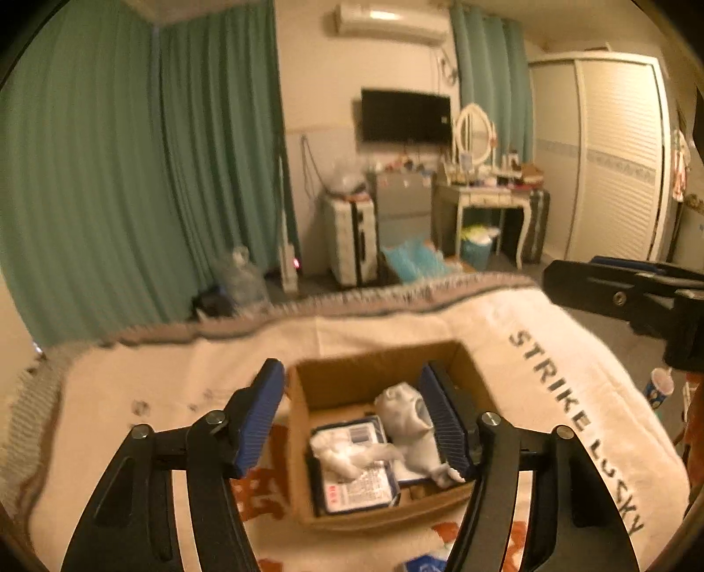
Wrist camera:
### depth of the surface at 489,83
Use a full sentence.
From the viewpoint of this photo, the surface at 489,83 is 5.0 ft away.

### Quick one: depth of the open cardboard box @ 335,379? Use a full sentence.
Seen from the camera, the open cardboard box @ 335,379 lies at a depth of 1.1 ft.

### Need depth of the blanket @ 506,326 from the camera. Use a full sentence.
The blanket @ 506,326 is at a depth of 1.5 ft.

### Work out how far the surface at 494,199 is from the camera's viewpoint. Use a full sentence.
From where the picture was taken, the surface at 494,199 is about 5.6 ft away.

